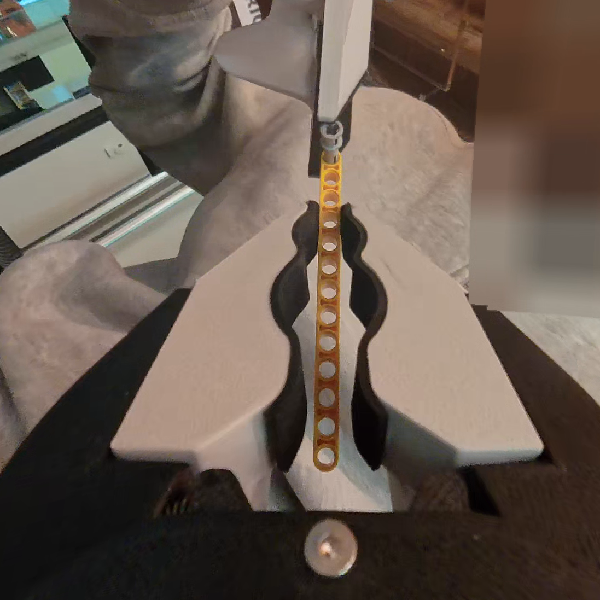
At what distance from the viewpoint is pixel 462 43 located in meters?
2.580

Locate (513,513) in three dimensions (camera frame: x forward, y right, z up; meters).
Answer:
(0.059, 0.028, -0.027)

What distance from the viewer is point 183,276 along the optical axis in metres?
0.262

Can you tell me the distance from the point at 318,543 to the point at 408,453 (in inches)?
0.89

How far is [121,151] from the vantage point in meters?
2.915

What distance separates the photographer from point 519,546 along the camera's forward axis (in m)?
0.052

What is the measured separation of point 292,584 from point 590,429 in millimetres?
49

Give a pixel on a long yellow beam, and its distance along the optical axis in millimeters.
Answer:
[327,319], 137 millimeters

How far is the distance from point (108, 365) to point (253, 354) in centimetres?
2.5

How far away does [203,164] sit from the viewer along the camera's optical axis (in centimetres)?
35.8

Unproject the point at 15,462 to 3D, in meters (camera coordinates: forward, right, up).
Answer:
(0.069, -0.040, -0.022)

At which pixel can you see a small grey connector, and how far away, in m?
(332,135), 0.147 m

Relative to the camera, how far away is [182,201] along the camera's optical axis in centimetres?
319.5

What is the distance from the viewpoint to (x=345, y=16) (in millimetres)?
126

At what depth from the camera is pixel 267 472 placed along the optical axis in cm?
7.9
